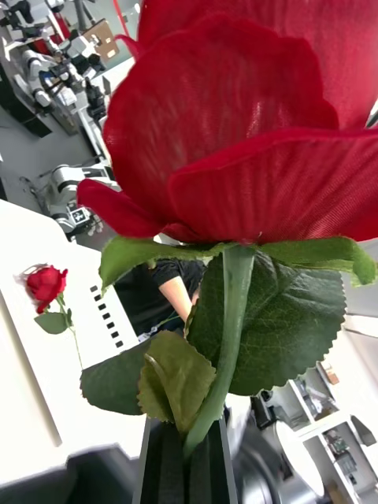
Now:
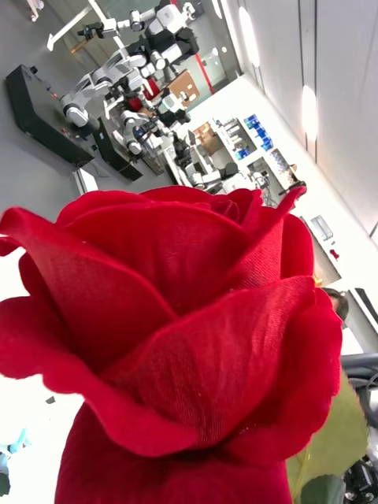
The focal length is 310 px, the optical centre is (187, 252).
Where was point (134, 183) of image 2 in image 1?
[42, 140]
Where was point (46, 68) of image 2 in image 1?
out of view
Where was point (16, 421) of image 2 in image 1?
out of view
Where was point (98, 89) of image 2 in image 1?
out of view
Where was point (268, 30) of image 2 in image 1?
out of view
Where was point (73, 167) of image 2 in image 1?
out of view
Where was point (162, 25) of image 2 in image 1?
out of view
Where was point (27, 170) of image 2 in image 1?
out of view
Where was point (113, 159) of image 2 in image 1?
[15, 108]
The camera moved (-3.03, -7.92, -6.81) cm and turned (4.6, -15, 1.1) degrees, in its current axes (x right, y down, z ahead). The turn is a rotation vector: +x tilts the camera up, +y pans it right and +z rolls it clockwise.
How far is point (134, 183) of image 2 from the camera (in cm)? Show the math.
In image 1: (42, 140)
Lens distortion: small
Without the rotation = (42, 140) rotated by (-4.6, 15, -1.1) degrees = (133, 177)
Shift in y = 177 − 183 = -6 px, too small to triangulate
Estimated depth ≈ 421.4 cm
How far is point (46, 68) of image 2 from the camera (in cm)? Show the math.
In image 1: out of view, so can't triangulate
Estimated depth ≈ 333.0 cm
